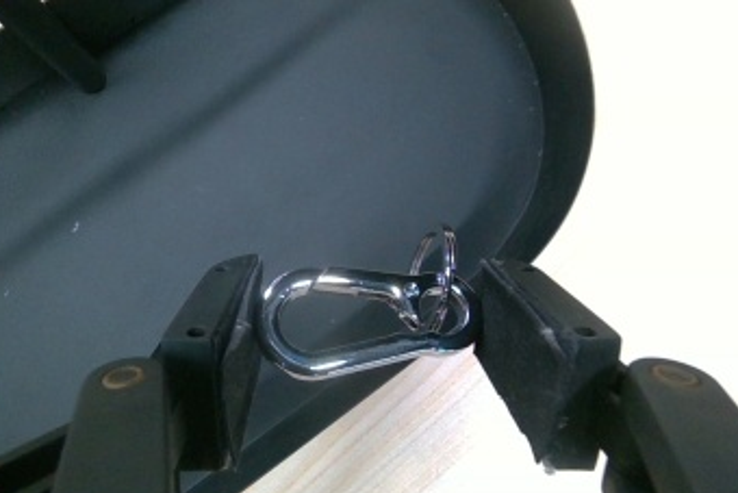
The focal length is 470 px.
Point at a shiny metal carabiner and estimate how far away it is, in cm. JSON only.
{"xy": [428, 342], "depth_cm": 9.4}
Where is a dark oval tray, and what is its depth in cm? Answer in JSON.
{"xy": [300, 129], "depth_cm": 17.8}
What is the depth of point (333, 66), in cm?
18.0
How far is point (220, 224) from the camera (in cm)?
17.5
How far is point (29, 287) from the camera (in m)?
0.17
